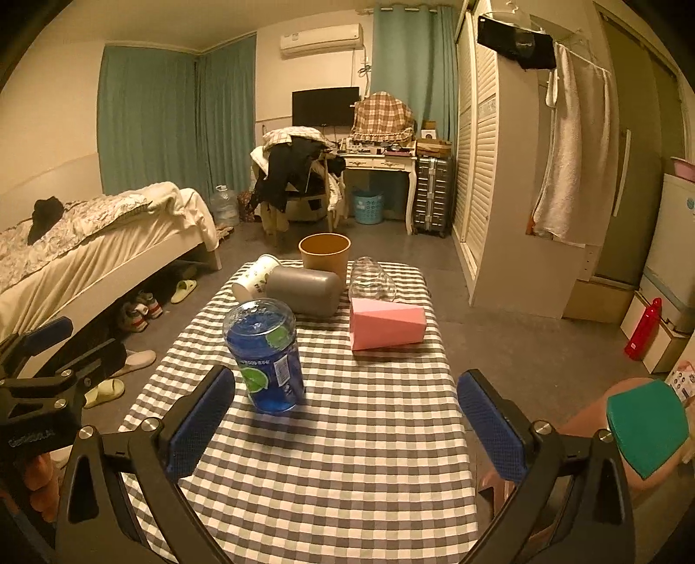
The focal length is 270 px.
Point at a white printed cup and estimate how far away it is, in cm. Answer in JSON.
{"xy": [249, 286], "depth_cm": 40.4}
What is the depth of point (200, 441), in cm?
7.2
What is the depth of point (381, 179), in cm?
253.8
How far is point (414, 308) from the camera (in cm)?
34.2
